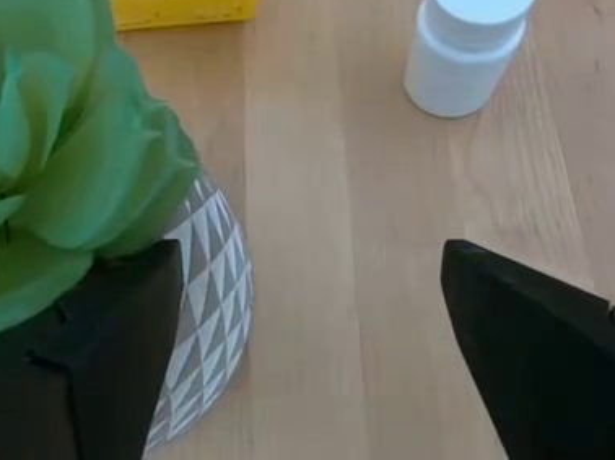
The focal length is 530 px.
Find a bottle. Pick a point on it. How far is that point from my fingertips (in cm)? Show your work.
Where the fingertips would meet: pixel (309, 261), depth ≈ 10.9 cm
Bottle: pixel (474, 10), depth ≈ 18.4 cm
Forward = object depth − fingertip depth = 18.4 − 10.9 = 7.5 cm
Right of the fingertips ≈ 6.5 cm
Down from the fingertips ≈ -7.5 cm
Total distance = √(forward² + right² + down²) = √(7.5² + 6.5² + (-7.5)²) = 12.4 cm
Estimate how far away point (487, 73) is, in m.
0.205
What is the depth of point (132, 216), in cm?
9.2
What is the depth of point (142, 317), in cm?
8.3
